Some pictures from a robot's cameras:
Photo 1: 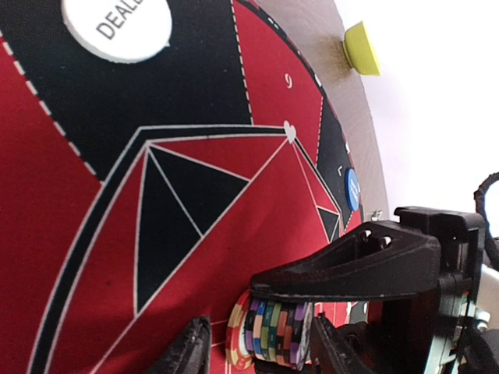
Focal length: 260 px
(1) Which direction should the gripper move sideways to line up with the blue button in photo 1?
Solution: Right
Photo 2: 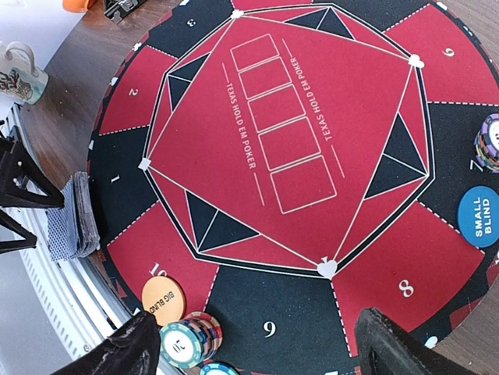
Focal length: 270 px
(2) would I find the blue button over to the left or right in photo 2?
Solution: Right
